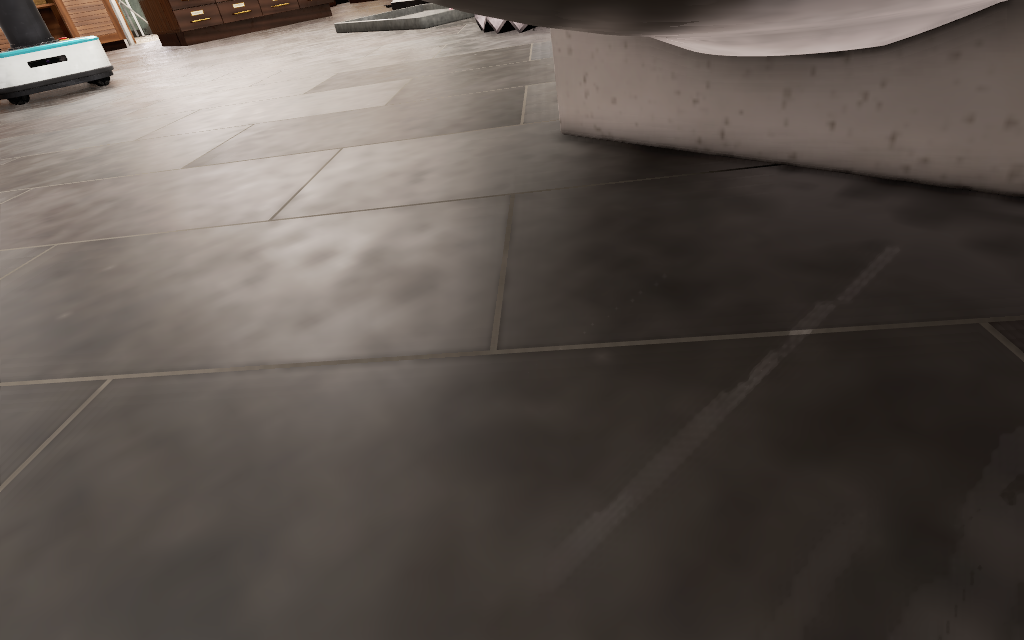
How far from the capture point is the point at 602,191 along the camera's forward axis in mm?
606

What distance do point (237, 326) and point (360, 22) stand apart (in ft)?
9.62

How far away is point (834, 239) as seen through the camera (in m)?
0.45

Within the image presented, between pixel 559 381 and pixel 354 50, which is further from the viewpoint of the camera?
pixel 354 50

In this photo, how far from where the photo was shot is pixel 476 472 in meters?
0.30

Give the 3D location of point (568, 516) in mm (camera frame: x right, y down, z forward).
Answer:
(27, 93, 269)

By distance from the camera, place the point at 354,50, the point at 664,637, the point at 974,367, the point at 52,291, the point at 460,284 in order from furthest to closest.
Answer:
the point at 354,50
the point at 52,291
the point at 460,284
the point at 974,367
the point at 664,637

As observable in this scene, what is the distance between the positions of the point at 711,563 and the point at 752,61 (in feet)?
1.67

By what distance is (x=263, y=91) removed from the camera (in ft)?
5.40

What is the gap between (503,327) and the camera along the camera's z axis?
414 millimetres

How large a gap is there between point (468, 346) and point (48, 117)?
7.363 feet

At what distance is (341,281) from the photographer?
0.52 meters

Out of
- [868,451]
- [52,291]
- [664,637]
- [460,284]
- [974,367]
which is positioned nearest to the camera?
[664,637]

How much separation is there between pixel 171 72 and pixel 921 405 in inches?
125.59

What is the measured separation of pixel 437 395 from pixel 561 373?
0.08 metres

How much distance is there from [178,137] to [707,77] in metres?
1.14

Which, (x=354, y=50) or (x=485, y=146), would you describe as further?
(x=354, y=50)

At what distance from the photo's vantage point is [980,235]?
42.1 centimetres

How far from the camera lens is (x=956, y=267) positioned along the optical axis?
39.2cm

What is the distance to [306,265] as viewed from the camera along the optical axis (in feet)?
1.84

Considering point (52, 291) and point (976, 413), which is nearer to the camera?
point (976, 413)

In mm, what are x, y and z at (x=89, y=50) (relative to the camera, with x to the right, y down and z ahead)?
(-1837, -1172, 2471)

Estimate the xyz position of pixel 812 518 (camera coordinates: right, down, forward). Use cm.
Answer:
(13.2, 8.7, 24.9)
